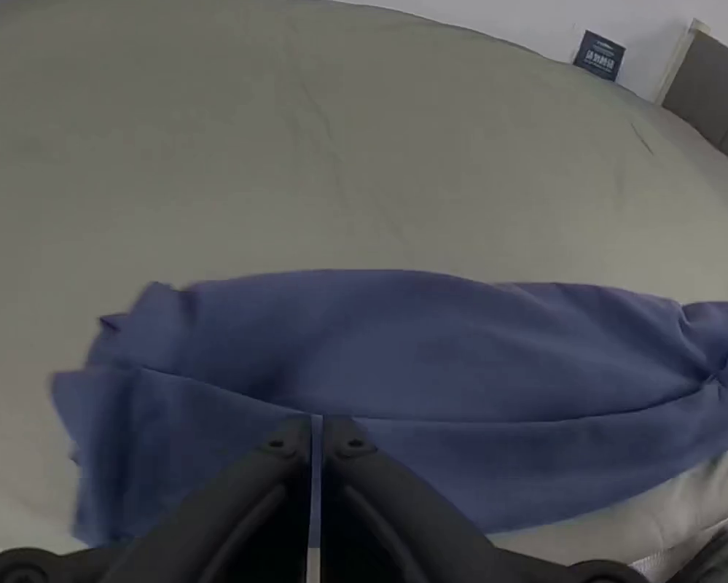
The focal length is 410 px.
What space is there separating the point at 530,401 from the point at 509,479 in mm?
52

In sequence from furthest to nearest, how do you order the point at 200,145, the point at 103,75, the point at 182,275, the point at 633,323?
1. the point at 103,75
2. the point at 200,145
3. the point at 633,323
4. the point at 182,275

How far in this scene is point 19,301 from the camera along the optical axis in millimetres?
201

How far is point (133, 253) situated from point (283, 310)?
0.387 ft

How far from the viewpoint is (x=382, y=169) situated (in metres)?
0.380

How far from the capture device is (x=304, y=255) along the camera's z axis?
287 millimetres

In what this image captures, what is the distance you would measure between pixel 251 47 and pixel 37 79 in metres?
0.313

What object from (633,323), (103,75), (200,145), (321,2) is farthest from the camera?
(321,2)

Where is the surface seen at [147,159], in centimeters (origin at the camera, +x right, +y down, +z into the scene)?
(-18.8, -11.2, 31.3)

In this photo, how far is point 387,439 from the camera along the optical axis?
20.4cm

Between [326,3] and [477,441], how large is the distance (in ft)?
3.279

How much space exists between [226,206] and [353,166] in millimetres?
132

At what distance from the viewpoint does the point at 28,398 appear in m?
0.171

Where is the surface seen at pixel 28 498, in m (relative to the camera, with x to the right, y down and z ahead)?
(-0.159, 0.109, 0.141)

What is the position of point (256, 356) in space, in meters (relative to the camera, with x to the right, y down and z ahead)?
(-0.056, 0.035, 0.211)

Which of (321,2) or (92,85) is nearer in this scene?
(92,85)

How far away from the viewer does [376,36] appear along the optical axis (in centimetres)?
68.5

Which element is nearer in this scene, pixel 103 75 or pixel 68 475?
pixel 68 475

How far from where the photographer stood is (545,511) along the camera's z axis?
0.662ft

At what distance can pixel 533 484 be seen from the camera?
0.207m

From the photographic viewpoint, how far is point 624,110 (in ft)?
2.655

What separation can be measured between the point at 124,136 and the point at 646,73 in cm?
157.0

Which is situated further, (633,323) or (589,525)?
(633,323)
